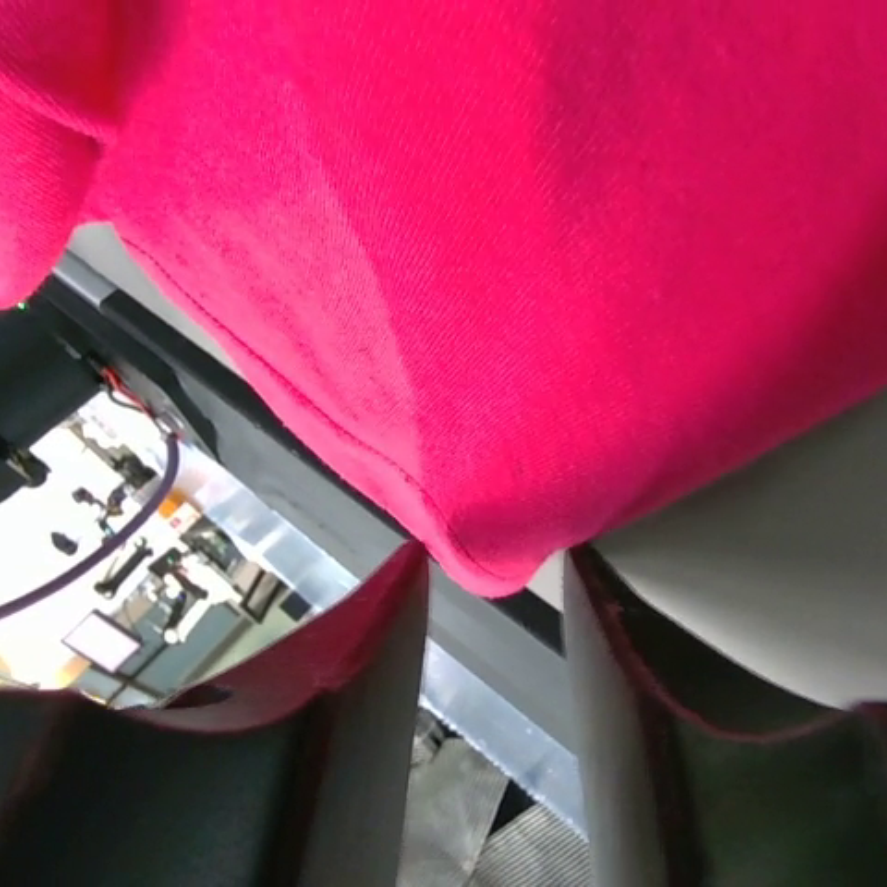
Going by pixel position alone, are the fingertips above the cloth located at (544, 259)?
Nope.

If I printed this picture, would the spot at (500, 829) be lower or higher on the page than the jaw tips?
Lower.

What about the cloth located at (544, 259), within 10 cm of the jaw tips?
Yep.

